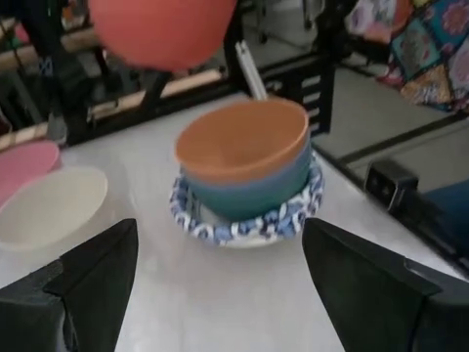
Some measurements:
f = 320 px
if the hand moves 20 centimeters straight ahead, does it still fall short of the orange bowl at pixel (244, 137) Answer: yep
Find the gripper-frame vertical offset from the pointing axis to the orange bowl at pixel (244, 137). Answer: 3.5 centimeters down
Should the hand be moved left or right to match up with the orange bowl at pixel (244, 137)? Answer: right
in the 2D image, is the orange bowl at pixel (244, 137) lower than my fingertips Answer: nope
